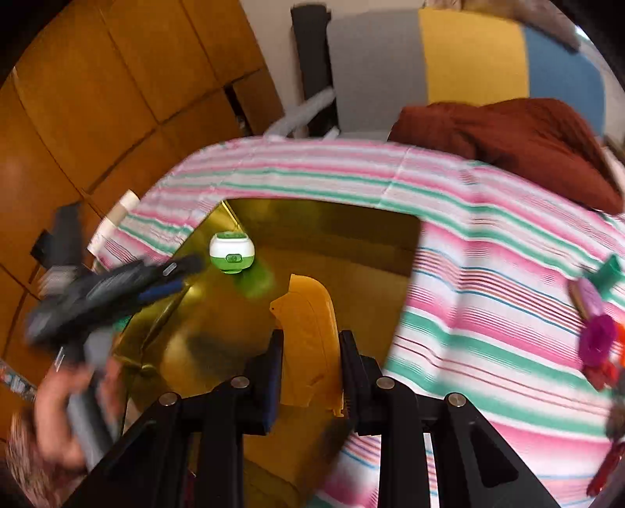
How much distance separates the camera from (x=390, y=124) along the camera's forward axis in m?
0.731

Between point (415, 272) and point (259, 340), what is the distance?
16.3 cm

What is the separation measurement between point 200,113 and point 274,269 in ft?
3.065

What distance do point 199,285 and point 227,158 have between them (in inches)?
15.42

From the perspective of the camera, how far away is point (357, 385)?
2.99 inches

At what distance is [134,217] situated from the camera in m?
0.534

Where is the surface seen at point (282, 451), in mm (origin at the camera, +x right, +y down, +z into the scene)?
(-23, 145, 156)

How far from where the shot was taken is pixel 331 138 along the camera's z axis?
0.880 m

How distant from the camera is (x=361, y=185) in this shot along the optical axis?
313 mm

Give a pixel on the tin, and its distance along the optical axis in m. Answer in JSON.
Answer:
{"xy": [332, 226], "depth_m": 0.260}

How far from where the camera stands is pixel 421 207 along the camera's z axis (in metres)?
0.261

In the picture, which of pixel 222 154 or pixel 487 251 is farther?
pixel 222 154

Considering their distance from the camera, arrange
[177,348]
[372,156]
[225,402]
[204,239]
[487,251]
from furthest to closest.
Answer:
[372,156]
[204,239]
[177,348]
[487,251]
[225,402]

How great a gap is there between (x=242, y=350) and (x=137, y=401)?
0.569 feet

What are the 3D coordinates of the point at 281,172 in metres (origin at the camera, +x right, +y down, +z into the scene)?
(-0.051, -0.177, 0.395)

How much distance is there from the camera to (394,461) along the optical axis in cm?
4.3

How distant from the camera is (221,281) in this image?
0.917 feet

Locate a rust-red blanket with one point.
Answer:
(515, 136)

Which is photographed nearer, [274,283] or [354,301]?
[354,301]
